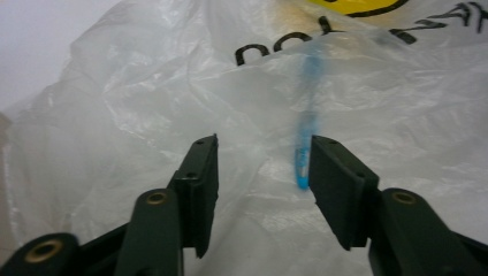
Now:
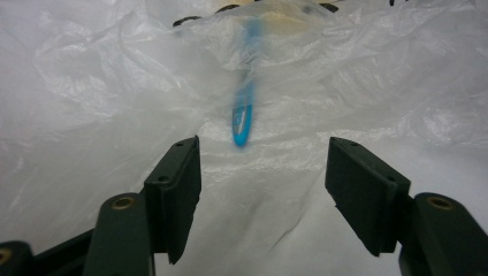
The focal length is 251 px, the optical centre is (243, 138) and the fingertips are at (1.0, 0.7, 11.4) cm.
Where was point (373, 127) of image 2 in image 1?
[450, 175]
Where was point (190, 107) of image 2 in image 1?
[252, 144]
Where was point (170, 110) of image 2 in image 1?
[233, 148]
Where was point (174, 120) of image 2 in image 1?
[237, 158]
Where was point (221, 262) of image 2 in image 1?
out of view
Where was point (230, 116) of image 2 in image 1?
[294, 157]
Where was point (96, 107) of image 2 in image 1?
[160, 145]
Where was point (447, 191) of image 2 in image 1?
out of view
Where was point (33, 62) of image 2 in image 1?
[103, 98]
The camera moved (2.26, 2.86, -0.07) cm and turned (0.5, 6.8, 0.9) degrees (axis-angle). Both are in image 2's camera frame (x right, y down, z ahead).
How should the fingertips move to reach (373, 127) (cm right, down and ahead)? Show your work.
Same point in image 1: (450, 175)
Lens distortion: small
With the camera's turn undone = (450, 175) rotated by (-0.5, -6.8, -0.9) degrees = (405, 171)
Shift in y = 171 - 127 = 44 px
Pixels from centre = 171 - 138 = 33 px
Depth = (focal length × move down - pixels from centre × move ahead) / shift = (251 × 2.86 - 33 × (-0.07)) / 44 = (717.86 - (-2.31)) / 44 = 720.17 / 44 = 16.4 cm
Right of the camera = (x - centre x) × depth / focal length = (373 - 243) × 16.4 / 251 = 8.5 cm
Down from the camera = (y - centre y) × depth / focal length = (127 - 138) × 16.4 / 251 = -0.7 cm
From the fingertips = (right, down, depth) - fingertips = (8.5, -0.7, 16.4) - (1.0, 0.7, 11.4) = (7.5, -1.4, 5.0) cm
Between the fingers? no
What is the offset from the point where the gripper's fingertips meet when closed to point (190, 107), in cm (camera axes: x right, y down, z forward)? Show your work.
Same point in image 1: (252, 144)
Lens distortion: small
With the camera's turn undone = (252, 144) rotated by (-0.5, -6.8, -0.9) degrees = (222, 146)
Shift in y = 146 - 107 = 39 px
Pixels from centre = 146 - 138 = 8 px
Depth = (focal length × move down - pixels from centre × move ahead) / shift = (251 × 2.86 - 8 × (-0.07)) / 39 = (717.86 - (-0.56)) / 39 = 718.42 / 39 = 18.4 cm
Right of the camera = (x - centre x) × depth / focal length = (190 - 243) × 18.4 / 251 = -3.9 cm
Down from the camera = (y - centre y) × depth / focal length = (107 - 138) × 18.4 / 251 = -2.3 cm
From the fingertips = (right, down, depth) - fingertips = (-3.9, -2.3, 18.4) - (1.0, 0.7, 11.4) = (-4.9, -3.0, 7.0) cm
Between the fingers? no
